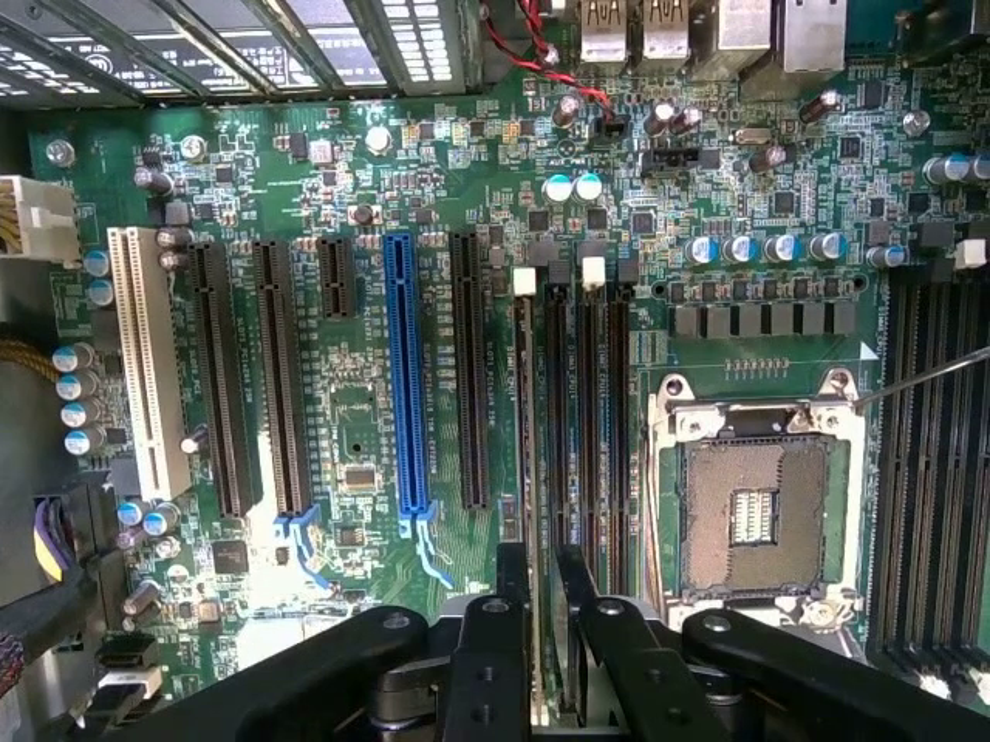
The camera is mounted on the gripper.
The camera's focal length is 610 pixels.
what is distance between the ram located at (528, 466) and the white clip located at (525, 282)
Options: 6cm | 14cm

6cm

Could you tell me the width of the empty processor socket?
Options: 10cm | 5cm

5cm

Estimate the distance from the camera to the ram.
Options: 31cm | 21cm

21cm

I'm wondering how far the empty processor socket located at (758, 501) is from the green motherboard located at (358, 435).
Options: 14cm | 9cm

14cm

